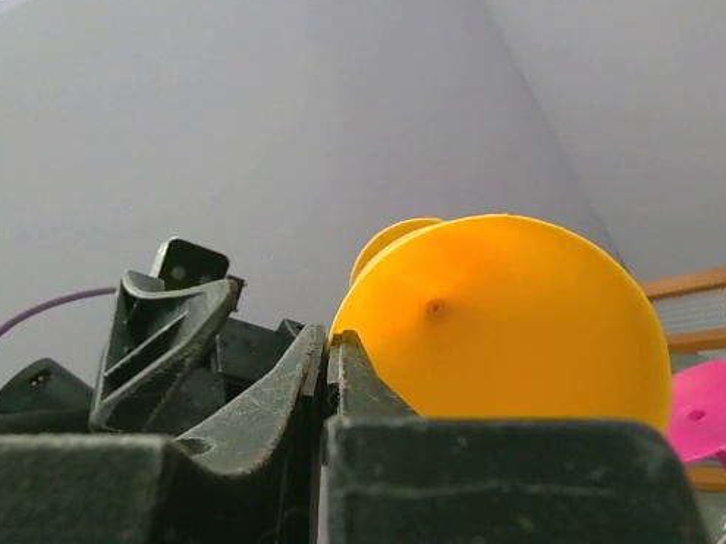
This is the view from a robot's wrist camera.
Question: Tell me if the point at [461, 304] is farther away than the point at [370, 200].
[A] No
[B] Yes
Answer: [A]

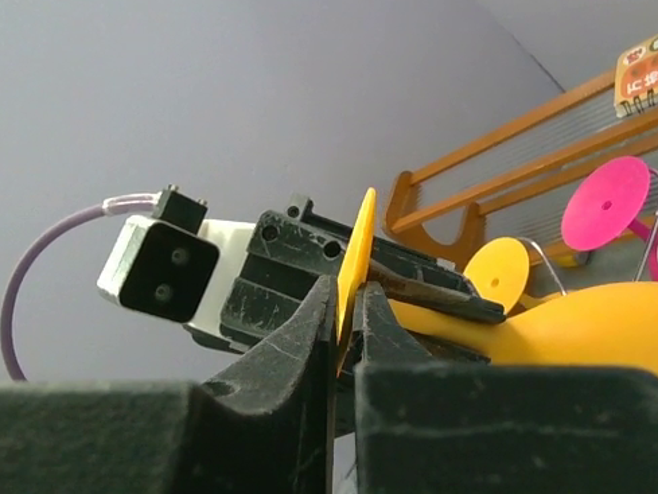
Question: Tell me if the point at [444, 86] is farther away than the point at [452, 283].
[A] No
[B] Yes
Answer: [B]

